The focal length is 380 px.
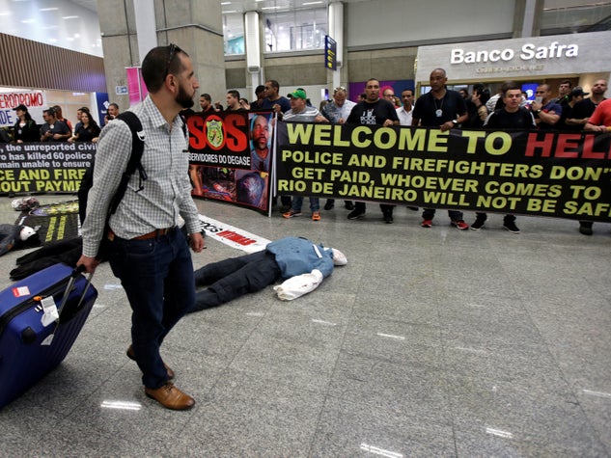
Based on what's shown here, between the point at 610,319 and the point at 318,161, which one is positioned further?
the point at 318,161

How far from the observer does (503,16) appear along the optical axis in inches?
647

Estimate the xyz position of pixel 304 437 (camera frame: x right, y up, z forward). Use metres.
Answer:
(-0.01, -1.00, 1.85)

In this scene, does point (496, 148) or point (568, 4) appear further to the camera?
point (568, 4)

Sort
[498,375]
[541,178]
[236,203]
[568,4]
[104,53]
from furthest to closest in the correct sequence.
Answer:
[568,4]
[104,53]
[236,203]
[541,178]
[498,375]

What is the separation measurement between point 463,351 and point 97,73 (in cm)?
2014

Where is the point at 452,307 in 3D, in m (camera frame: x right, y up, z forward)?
(1.19, -0.63, 3.13)

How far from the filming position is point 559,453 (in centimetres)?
177

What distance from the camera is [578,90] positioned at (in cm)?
611

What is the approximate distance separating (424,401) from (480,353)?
26.5 inches

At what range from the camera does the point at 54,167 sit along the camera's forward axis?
7.37m

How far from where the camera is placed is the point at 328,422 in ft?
6.36

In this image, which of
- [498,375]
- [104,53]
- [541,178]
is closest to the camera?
[498,375]

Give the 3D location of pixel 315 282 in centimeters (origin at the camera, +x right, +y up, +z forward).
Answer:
(8, -46, 334)

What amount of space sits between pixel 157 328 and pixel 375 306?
5.96 feet

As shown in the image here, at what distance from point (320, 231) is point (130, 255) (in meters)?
3.61

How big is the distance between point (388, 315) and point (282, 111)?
15.3 ft

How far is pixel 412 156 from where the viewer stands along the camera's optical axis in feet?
17.1

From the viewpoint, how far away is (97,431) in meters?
1.88

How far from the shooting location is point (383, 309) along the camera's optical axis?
121 inches

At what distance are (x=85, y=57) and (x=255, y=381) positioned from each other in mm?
19244

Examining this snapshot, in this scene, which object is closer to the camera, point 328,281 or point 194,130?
point 328,281

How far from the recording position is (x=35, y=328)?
1782 mm
